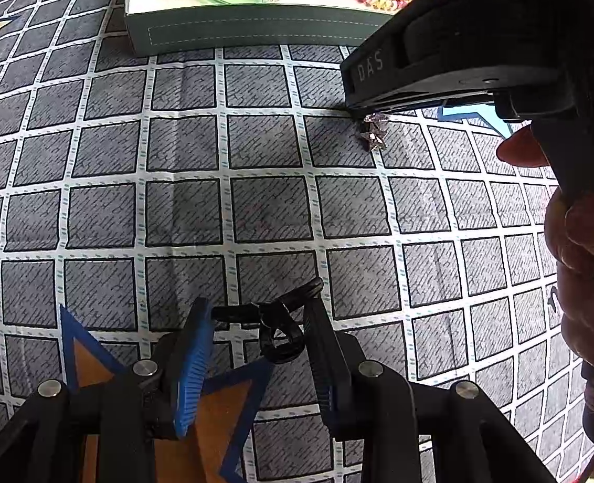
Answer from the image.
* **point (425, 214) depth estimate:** 17.5 centimetres
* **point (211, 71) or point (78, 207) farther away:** point (211, 71)
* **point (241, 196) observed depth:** 15.4 centimetres
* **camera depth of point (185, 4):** 18.0 centimetres
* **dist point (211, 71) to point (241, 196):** 8.4 centimetres
